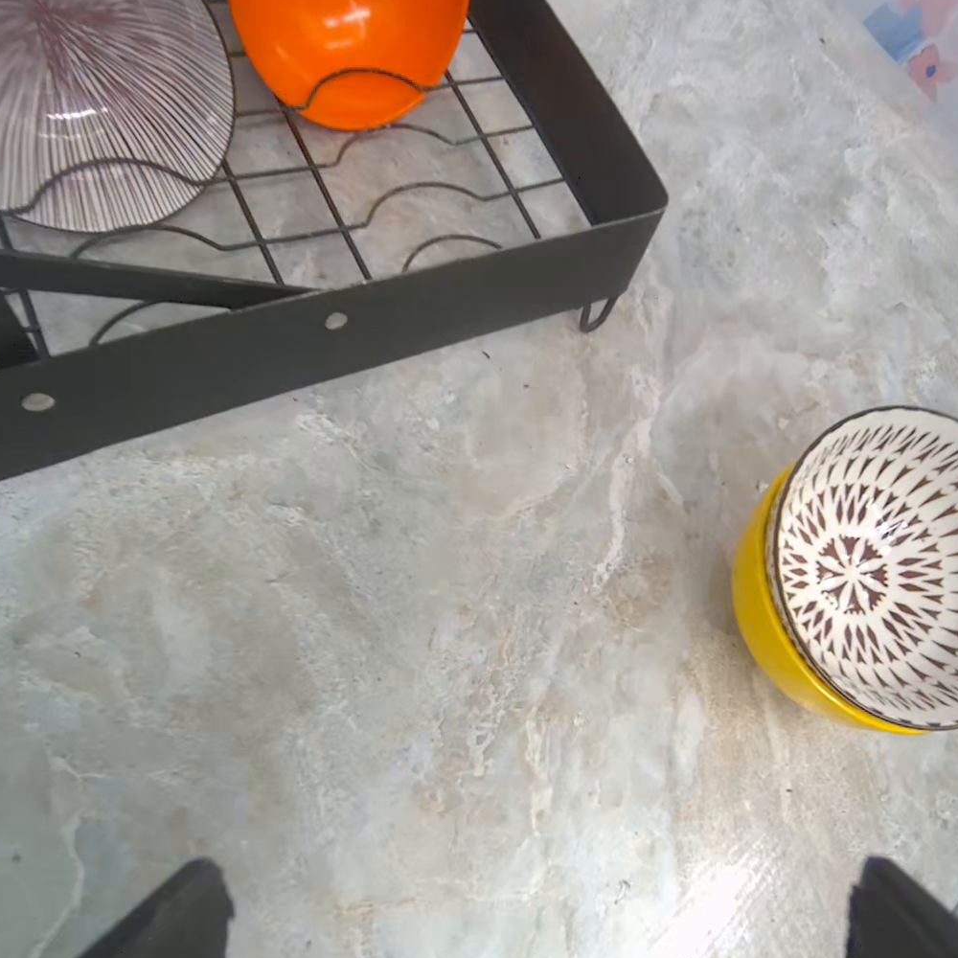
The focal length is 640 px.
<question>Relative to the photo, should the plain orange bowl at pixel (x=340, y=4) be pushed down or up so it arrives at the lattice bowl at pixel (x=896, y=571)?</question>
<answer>down</answer>
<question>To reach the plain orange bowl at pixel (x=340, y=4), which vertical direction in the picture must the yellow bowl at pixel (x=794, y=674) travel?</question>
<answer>up</answer>
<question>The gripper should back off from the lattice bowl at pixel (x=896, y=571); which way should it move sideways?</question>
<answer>left</answer>
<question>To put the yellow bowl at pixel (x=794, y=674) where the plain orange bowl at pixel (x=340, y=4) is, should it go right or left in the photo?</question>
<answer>left</answer>
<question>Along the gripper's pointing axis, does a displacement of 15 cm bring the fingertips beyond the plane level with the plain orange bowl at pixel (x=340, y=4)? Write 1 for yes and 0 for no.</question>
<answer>0</answer>
